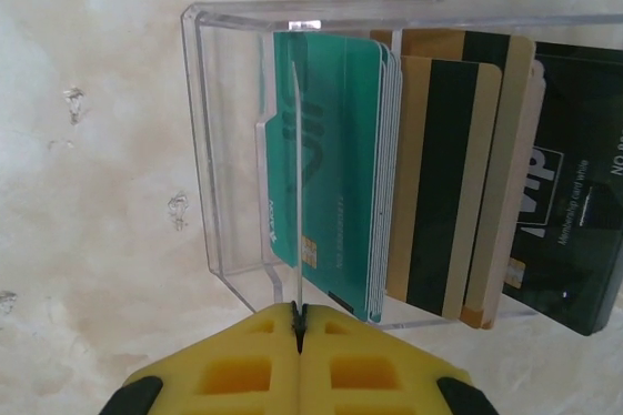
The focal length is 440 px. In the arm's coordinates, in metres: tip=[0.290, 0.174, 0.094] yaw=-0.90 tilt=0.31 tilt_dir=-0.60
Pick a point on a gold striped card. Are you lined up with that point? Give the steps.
Gold striped card: at (444, 193)
Spot straight below the gripper: (235, 183)
Error right in the image ≈ 0.056 m
Error up in the image ≈ 0.011 m, after correcting for the viewing angle (in raw pixels, the point is below the landing spot)
Image right, in the arm's axes = (cos(yaw), sin(yaw)) = (cos(-0.90), sin(-0.90)) = (0.622, -0.783)
Image up, in the arm's axes = (-sin(yaw), cos(yaw)) = (0.783, 0.622)
Move = error right × image right + error up × image up = 0.056 × (0.622, -0.783) + 0.011 × (0.783, 0.622) = (0.043, -0.037) m
Target = tip + move = (0.290, 0.174) + (0.043, -0.037) = (0.333, 0.137) m
Distance to move = √(0.043² + (-0.037)²) = 0.057 m
Lined up (within 0.02 m)? 0.057 ≥ 0.02, so no
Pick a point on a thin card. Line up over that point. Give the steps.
Thin card: at (299, 183)
Spot straight below the gripper: (235, 183)
Error right in the image ≈ 0.017 m
Error up in the image ≈ 0.010 m
Image right, in the arm's axes = (cos(yaw), sin(yaw)) = (cos(-0.90), sin(-0.90)) = (0.622, -0.783)
Image up, in the arm's axes = (-sin(yaw), cos(yaw)) = (0.783, 0.622)
Move = error right × image right + error up × image up = 0.017 × (0.622, -0.783) + 0.010 × (0.783, 0.622) = (0.018, -0.007) m
Target = tip + move = (0.290, 0.174) + (0.018, -0.007) = (0.308, 0.167) m
Distance to move = √(0.018² + (-0.007)²) = 0.019 m
Already lined up (within 0.02 m)? 0.019 < 0.02, so yes
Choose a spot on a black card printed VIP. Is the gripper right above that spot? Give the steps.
Black card printed VIP: at (588, 171)
Spot straight below the gripper: (235, 183)
Error right in the image ≈ 0.095 m
Error up in the image ≈ 0.018 m
Image right, in the arm's axes = (cos(yaw), sin(yaw)) = (cos(-0.90), sin(-0.90)) = (0.622, -0.783)
Image up, in the arm's axes = (-sin(yaw), cos(yaw)) = (0.783, 0.622)
Move = error right × image right + error up × image up = 0.095 × (0.622, -0.783) + 0.018 × (0.783, 0.622) = (0.073, -0.063) m
Target = tip + move = (0.290, 0.174) + (0.073, -0.063) = (0.363, 0.111) m
Distance to move = √(0.073² + (-0.063)²) = 0.096 m
Lined up (within 0.02 m)? 0.096 ≥ 0.02, so no
